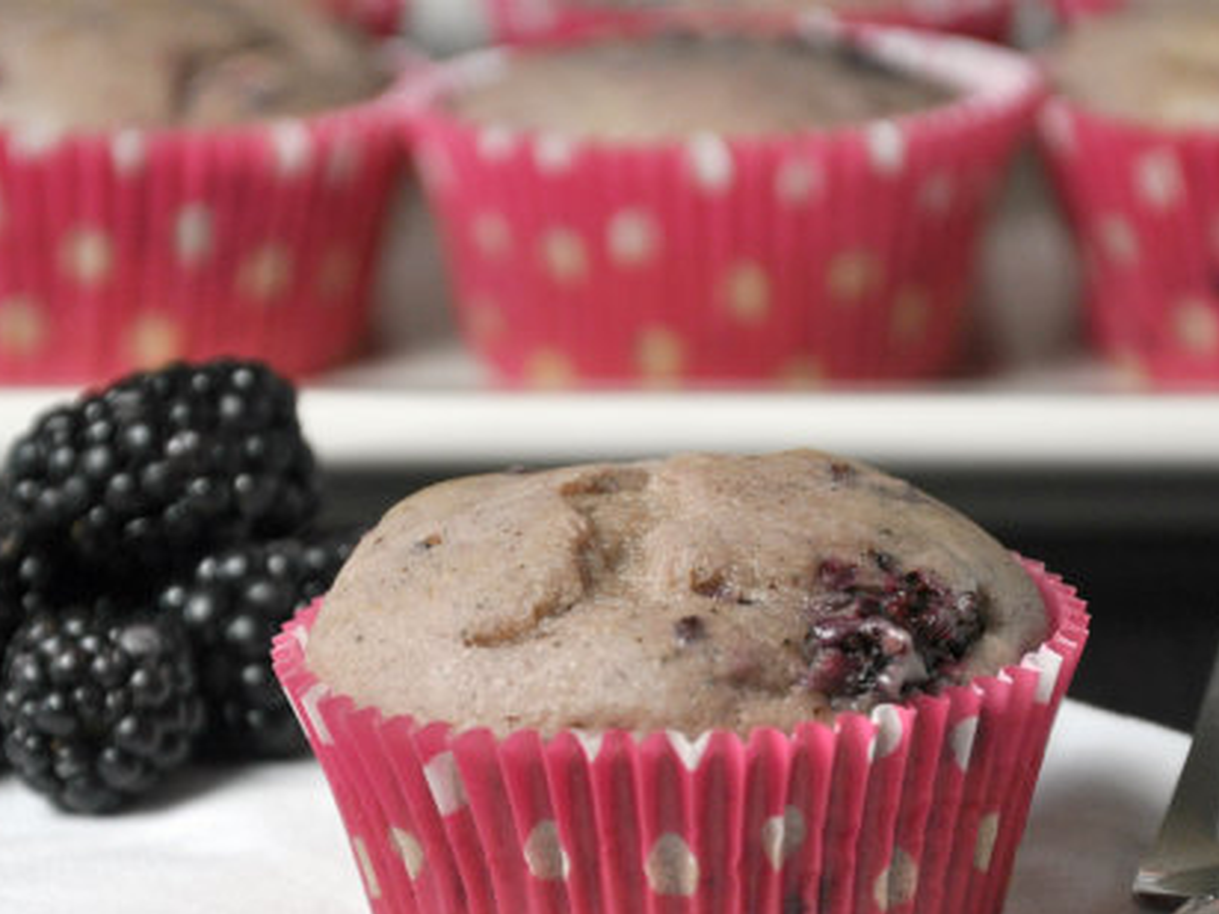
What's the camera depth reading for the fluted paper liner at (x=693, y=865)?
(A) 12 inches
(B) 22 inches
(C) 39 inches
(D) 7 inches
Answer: (A)
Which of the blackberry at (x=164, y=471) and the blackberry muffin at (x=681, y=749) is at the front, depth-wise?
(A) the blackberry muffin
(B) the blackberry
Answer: (A)
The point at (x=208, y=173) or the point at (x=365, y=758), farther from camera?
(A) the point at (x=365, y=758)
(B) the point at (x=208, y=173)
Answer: (B)
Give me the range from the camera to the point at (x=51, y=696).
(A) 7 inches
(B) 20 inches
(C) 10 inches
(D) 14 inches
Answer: (D)
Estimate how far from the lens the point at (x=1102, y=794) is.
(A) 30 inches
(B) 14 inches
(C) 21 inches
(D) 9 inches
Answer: (B)
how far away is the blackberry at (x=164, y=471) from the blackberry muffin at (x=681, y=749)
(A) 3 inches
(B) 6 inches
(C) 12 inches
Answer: (A)
